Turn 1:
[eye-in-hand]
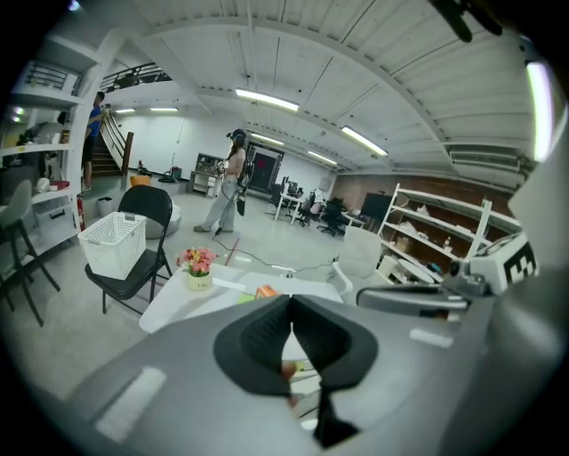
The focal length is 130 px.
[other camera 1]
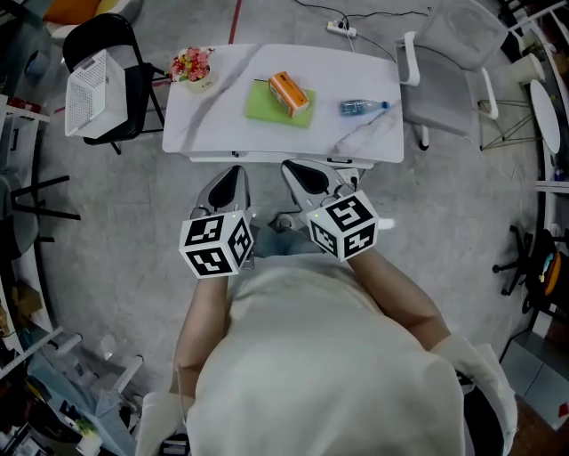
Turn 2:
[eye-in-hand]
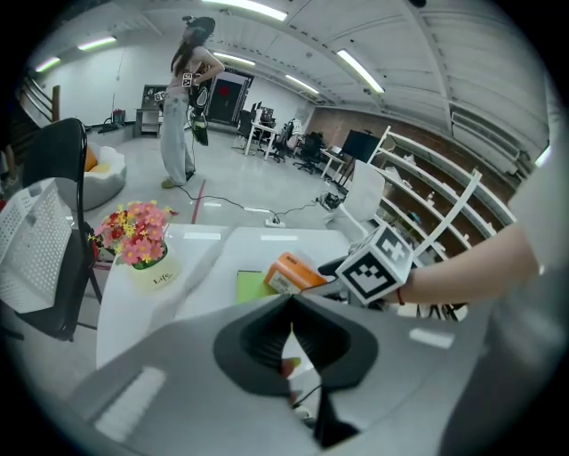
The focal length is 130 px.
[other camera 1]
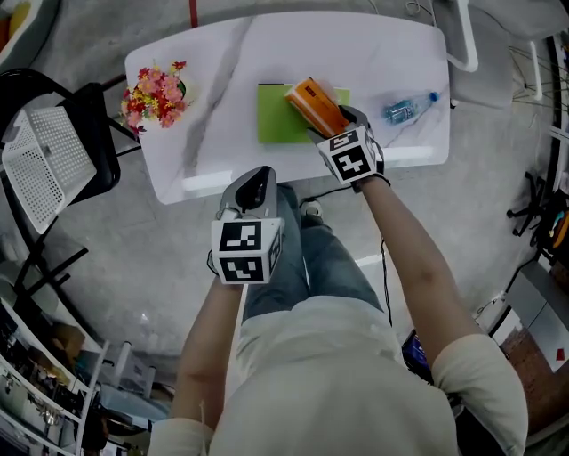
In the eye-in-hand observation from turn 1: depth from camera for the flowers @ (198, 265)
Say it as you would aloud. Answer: Forty-seven centimetres.
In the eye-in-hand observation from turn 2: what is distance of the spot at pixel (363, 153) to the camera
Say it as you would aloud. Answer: Two hundred ninety centimetres.
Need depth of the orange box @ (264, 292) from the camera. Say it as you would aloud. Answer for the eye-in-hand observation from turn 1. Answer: Fifty-three centimetres.
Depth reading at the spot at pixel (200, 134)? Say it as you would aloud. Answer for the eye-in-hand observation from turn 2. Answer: One hundred five centimetres.
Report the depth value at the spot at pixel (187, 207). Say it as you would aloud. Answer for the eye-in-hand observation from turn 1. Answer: Two hundred forty-nine centimetres.
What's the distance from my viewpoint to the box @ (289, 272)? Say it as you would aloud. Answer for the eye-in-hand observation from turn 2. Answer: Twenty-nine centimetres.
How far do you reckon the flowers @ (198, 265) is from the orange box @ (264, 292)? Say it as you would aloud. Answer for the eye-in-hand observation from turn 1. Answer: Thirty centimetres.
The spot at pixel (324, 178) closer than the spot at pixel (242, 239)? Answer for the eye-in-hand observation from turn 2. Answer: No.
